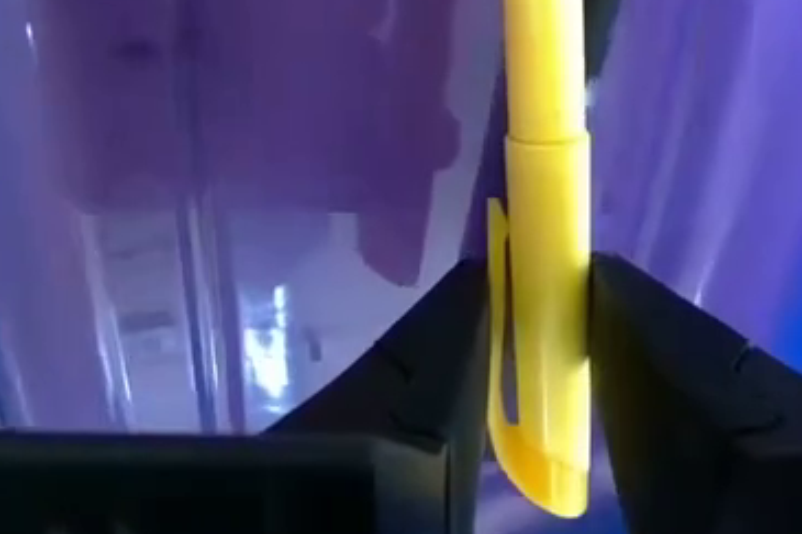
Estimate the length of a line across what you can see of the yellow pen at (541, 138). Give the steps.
Physical size: about 1.1 cm
Endpoints: (506, 138), (587, 138)
Apparent size = 587 - 506 = 81 px
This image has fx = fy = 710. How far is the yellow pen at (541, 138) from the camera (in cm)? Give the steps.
Distance from the camera = focal length * physical size / apparent size = 710 * 1.1 / 81 = 9.6 cm
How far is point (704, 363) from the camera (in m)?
0.07
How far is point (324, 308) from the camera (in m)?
0.12
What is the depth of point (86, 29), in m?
0.09
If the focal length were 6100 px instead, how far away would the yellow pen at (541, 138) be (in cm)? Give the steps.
Distance from the camera = focal length * physical size / apparent size = 6100 * 1.1 / 81 = 82.8 cm
